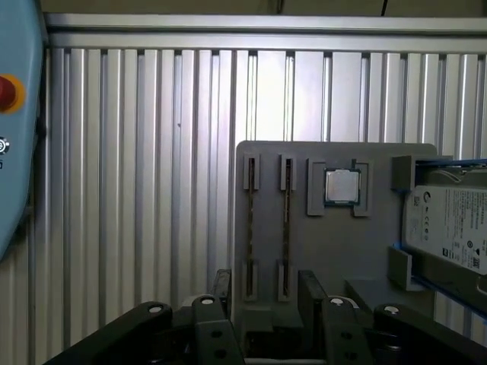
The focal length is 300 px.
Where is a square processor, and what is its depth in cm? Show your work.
Pixel: (342, 182)
Endpoints: (324, 187), (359, 187)
Apparent span = 359 - 324 = 35 px
Real span ≈ 3.5 cm
Depth = focal length · real span / apparent span = 300 · 3.5 / 35 = 30.0 cm
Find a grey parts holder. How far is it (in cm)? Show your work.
Pixel: (340, 242)
Endpoints: (235, 235), (399, 238)
Apparent span = √((399 - 235)² + (238 - 235)²) = 164 px
Real span ≈ 17.0 cm
Depth = focal length · real span / apparent span = 300 · 17.0 / 164 = 31.1 cm
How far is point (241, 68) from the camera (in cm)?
31.5
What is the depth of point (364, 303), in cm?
26.7
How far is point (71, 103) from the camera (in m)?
0.321
